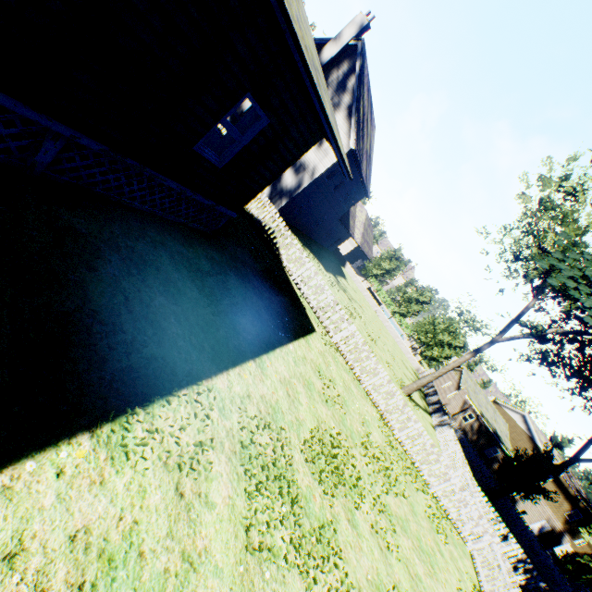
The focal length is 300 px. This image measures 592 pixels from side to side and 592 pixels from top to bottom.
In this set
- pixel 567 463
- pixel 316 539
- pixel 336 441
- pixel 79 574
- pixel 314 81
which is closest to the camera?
pixel 79 574

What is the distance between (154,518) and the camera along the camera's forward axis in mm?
3357

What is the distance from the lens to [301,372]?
898cm

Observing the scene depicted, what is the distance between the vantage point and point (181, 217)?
8.15 m

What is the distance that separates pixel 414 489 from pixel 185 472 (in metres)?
10.5

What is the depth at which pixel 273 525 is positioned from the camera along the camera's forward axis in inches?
184

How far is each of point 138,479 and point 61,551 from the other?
2.93 feet

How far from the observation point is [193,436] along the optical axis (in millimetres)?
4453

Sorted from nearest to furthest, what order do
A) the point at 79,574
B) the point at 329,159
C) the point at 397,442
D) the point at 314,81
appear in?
the point at 79,574 < the point at 314,81 < the point at 397,442 < the point at 329,159

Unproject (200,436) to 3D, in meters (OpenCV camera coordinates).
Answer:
(-1.47, 2.15, 4.55)

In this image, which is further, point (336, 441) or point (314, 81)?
point (336, 441)

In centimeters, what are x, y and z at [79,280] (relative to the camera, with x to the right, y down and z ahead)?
(-324, -23, 442)

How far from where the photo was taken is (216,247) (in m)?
9.37

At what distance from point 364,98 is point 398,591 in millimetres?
26190

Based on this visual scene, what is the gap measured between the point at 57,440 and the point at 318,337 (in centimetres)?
1011

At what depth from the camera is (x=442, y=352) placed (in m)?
39.3

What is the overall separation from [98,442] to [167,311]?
268 cm

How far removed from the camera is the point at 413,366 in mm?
39125

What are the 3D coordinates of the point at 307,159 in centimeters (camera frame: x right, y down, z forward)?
(82, -966, 2095)

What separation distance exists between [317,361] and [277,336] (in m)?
2.36

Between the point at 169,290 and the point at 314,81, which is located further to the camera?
the point at 169,290

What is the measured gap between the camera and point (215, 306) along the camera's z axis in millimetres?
7109

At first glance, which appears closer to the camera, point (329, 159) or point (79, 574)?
point (79, 574)
